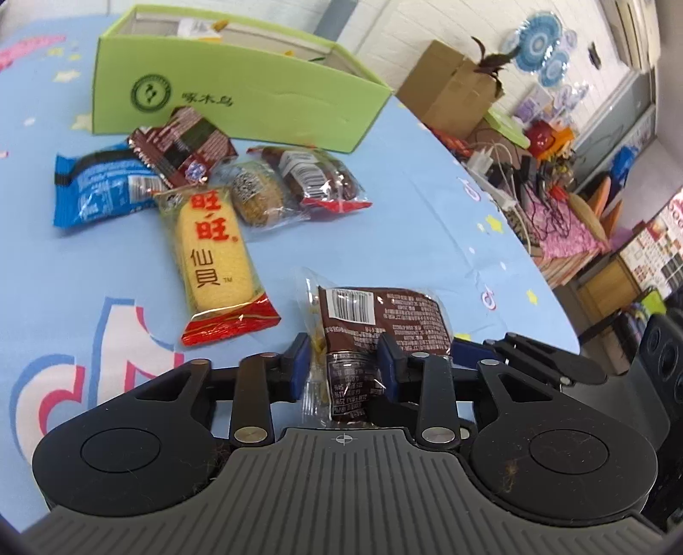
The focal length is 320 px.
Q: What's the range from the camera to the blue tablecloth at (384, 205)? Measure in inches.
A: That's 12.6 in.
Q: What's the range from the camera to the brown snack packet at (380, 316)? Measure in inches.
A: That's 6.3 in.
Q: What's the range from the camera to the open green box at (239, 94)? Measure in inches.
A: That's 9.1 in.
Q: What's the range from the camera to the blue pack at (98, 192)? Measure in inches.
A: That's 5.7 in.
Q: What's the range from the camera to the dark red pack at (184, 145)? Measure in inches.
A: That's 7.1 in.
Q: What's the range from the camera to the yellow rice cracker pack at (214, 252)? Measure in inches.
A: That's 6.3 in.
